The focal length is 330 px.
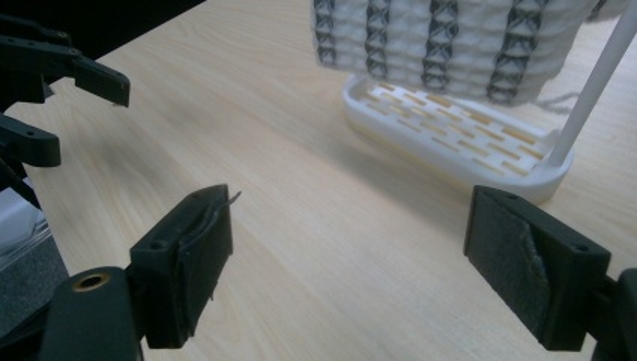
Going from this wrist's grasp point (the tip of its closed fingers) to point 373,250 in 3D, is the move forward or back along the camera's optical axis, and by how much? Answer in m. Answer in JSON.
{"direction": "forward", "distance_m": 0.087}

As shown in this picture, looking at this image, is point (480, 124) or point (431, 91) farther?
point (480, 124)

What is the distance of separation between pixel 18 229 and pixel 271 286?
132.6 centimetres

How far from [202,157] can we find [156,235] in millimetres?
228

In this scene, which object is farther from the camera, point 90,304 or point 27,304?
point 27,304

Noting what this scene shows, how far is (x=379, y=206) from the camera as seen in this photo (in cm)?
21.8

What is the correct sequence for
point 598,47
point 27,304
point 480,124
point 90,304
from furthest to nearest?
point 27,304
point 598,47
point 480,124
point 90,304

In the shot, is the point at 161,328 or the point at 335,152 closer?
the point at 161,328

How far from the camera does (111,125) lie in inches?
13.53

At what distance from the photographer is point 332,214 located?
22.2 centimetres

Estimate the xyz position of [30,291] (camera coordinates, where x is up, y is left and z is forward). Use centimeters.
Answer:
(-33.4, 86.5, 97.7)

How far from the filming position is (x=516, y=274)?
77 mm

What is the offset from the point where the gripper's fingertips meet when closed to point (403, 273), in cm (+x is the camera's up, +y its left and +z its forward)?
(-4.7, -4.0, 7.5)

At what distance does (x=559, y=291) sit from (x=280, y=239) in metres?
0.169

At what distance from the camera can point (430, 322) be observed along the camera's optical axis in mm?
168

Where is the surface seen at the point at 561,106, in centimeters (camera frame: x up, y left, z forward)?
(5.5, -18.1, 24.1)

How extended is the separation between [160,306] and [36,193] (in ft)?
1.069

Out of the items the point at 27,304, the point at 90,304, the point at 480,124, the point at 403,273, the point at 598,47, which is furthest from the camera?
the point at 27,304

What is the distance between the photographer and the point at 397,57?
0.599ft

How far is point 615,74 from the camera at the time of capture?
250mm

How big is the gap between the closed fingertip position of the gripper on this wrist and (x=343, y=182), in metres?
0.124

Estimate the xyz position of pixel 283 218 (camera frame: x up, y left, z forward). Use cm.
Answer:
(-2.7, 2.4, 22.7)

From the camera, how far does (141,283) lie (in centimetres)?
6.4

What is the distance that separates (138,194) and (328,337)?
19.6cm

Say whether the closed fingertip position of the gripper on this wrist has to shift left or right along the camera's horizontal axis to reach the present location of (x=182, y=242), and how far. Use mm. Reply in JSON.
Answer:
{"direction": "left", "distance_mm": 37}

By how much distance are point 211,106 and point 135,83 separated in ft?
0.440

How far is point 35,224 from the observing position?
3.595 ft
